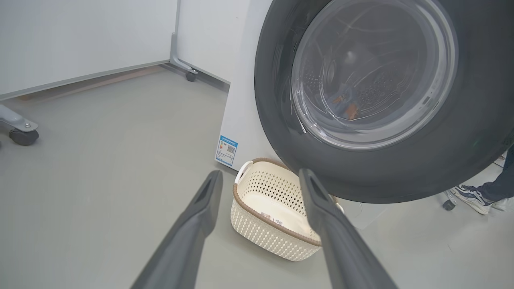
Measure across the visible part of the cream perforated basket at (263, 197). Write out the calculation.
True size ≈ 25.1 cm
Opposite edges: (251, 161), (285, 258)
Size in the image = √((285 - 251)² + (258 - 161)²) = 103 px
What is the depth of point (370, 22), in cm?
38.2
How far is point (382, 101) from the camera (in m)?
0.440
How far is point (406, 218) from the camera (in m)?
0.778
